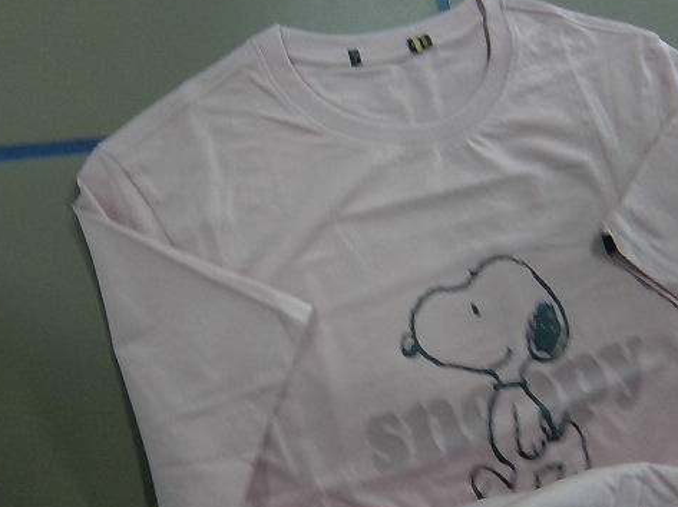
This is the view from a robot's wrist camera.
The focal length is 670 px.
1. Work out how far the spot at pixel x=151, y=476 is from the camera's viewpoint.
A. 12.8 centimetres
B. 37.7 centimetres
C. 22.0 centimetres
B
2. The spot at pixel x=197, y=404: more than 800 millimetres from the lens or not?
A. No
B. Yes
A
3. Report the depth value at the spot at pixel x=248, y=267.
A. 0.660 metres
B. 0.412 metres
B
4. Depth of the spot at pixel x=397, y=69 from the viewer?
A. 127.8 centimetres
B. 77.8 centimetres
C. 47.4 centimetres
C
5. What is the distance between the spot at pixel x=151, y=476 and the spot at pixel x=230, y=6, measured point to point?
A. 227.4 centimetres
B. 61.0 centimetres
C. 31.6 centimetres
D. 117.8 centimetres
C
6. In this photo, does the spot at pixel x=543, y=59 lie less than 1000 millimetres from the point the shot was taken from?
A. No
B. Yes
B
